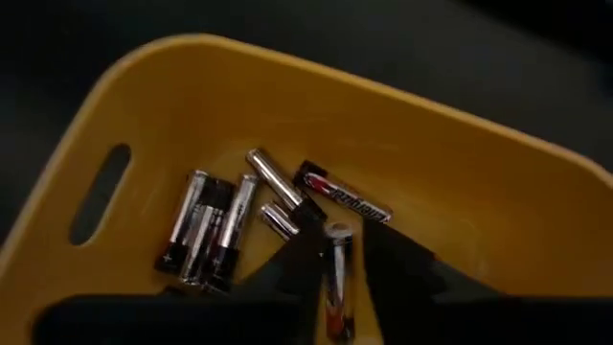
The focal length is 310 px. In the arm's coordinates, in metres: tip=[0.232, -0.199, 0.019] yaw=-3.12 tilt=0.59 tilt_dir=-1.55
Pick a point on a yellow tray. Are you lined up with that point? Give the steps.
Yellow tray: at (460, 172)
Spot straight below the gripper: (334, 230)
Offset right in the picture ≈ 0.045 m
Offset up in the picture ≈ 0.020 m
Picture right, in the arm's axes = (cos(yaw), sin(yaw)) = (cos(-3.12), sin(-3.12)) = (-1.000, -0.022)
Picture up, in the arm's axes = (-sin(yaw), cos(yaw)) = (0.022, -1.000)
Move = offset right × picture right + offset up × picture up = 0.045 × (-1.000, -0.022) + 0.020 × (0.022, -1.000) = (-0.045, -0.021) m
New position = tip + move = (0.232, -0.199) + (-0.045, -0.021) = (0.187, -0.220) m
Distance to move = √((-0.045)² + (-0.021)²) = 0.050 m
Lined up (within 0.02 m)? 0.050 ≥ 0.02, so no
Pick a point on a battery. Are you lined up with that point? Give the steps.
Battery: at (337, 279)
Spot straight below the gripper: (334, 230)
Offset right in the picture ≈ 0.002 m
Offset up in the picture ≈ -0.020 m
Picture right, in the arm's axes = (cos(yaw), sin(yaw)) = (cos(-3.12), sin(-3.12)) = (-1.000, -0.022)
Picture up, in the arm's axes = (-sin(yaw), cos(yaw)) = (0.022, -1.000)
Move = offset right × picture right + offset up × picture up = 0.002 × (-1.000, -0.022) + (-0.020) × (0.022, -1.000) = (-0.002, 0.020) m
New position = tip + move = (0.232, -0.199) + (-0.002, 0.020) = (0.230, -0.179) m
Distance to move = √((-0.002)² + 0.020²) = 0.02010 m
Lined up (within 0.02 m)? 0.02010 ≥ 0.02, so no
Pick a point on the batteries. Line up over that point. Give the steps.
Batteries: at (213, 228)
Spot straight below the gripper: (334, 230)
Offset right in the picture ≈ -0.052 m
Offset up in the picture ≈ 0.001 m
Picture right, in the arm's axes = (cos(yaw), sin(yaw)) = (cos(-3.12), sin(-3.12)) = (-1.000, -0.022)
Picture up, in the arm's axes = (-sin(yaw), cos(yaw)) = (0.022, -1.000)
Move = offset right × picture right + offset up × picture up = -0.052 × (-1.000, -0.022) + 0.001 × (0.022, -1.000) = (0.052, 0.000) m
New position = tip + move = (0.232, -0.199) + (0.052, 0.000) = (0.284, -0.199) m
Distance to move = √(0.052² + 0.000²) = 0.052 m
Lined up before the move (within 0.02 m)? 0.052 ≥ 0.02, so no
